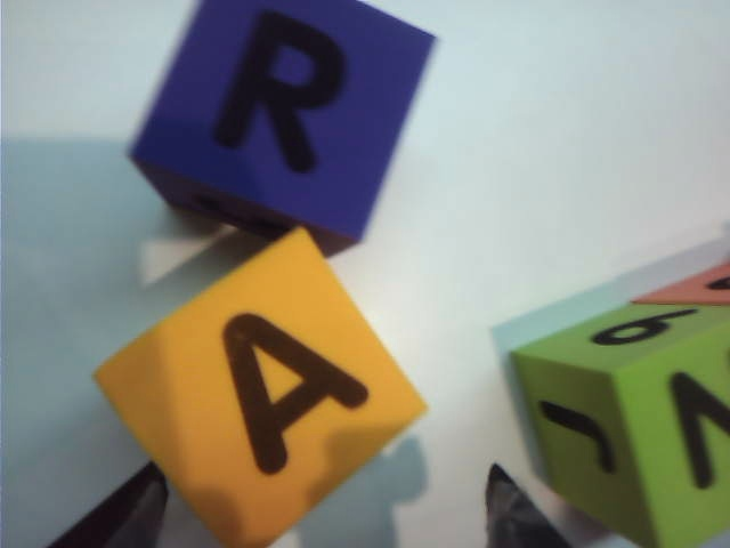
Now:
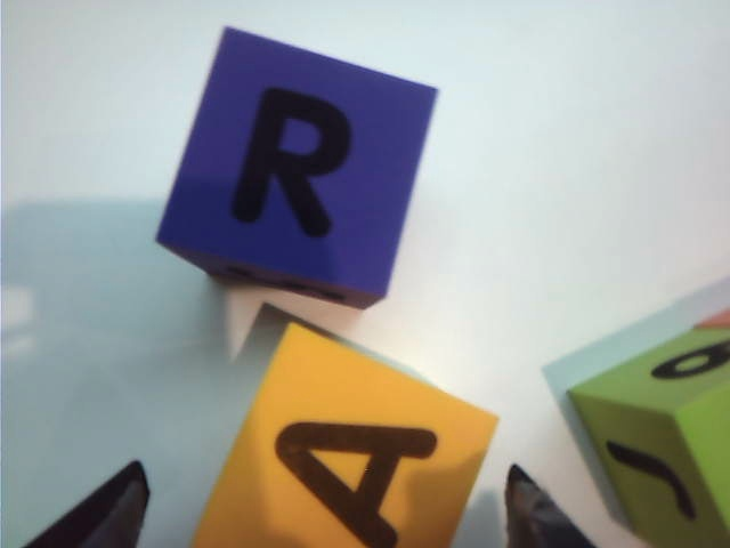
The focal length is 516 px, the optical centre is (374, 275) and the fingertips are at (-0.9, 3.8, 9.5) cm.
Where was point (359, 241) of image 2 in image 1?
[342, 181]
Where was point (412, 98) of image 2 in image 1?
[410, 43]
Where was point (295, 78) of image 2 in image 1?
[295, 4]
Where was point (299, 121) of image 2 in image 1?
[293, 50]
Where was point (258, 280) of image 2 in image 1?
[224, 215]
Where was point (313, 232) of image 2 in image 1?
[295, 166]
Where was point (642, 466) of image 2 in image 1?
[571, 424]
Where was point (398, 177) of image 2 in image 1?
[388, 121]
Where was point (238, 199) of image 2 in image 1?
[222, 123]
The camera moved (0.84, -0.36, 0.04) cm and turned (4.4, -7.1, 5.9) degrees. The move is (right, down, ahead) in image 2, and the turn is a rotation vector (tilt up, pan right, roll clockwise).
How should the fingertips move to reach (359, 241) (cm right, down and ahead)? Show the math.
Match in image 1: (342, 181)
Lens distortion: small
With the camera's turn undone = (342, 181) rotated by (-4.4, 7.1, -5.9) degrees = (399, 222)
Parallax in x = 399 - 359 = 40 px
Pixels from centre = 399 - 374 = 25 px
Depth = (focal length * move right - pixels from centre * move ahead) / parallax = (516 * 0.84 - 25 * 0.04) / 40 = (433.44 - 1) / 40 = 432.44 / 40 = 10.8 cm
Right of the camera = (x - centre x) * depth / focal length = (359 - 374) * 10.8 / 516 = -0.3 cm
Down from the camera = (y - centre y) * depth / focal length = (241 - 275) * 10.8 / 516 = -0.7 cm
Offset = (right, down, depth) - fingertips = (-0.3, -0.7, 10.8) - (-0.9, 3.8, 9.5) = (0.6, -4.5, 1.3) cm
If I closed now, would that point be between the fingertips? no
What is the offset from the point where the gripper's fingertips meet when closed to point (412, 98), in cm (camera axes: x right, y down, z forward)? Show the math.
Match in image 1: (410, 43)
Lens distortion: small
With the camera's turn undone = (410, 43) rotated by (-4.4, 7.1, -5.9) degrees = (451, 81)
Parallax in x = 451 - 412 = 39 px
Pixels from centre = 451 - 374 = 77 px
Depth = (focal length * move right - pixels from centre * move ahead) / parallax = (516 * 0.84 - 77 * 0.04) / 39 = (433.44 - 3.08) / 39 = 430.36 / 39 = 11.0 cm
Right of the camera = (x - centre x) * depth / focal length = (412 - 374) * 11.0 / 516 = 0.8 cm
Down from the camera = (y - centre y) * depth / focal length = (98 - 275) * 11.0 / 516 = -3.8 cm
Offset = (right, down, depth) - fingertips = (0.8, -3.8, 11.0) - (-0.9, 3.8, 9.5) = (1.7, -7.6, 1.5) cm
If I closed now, would that point be between the fingertips? no
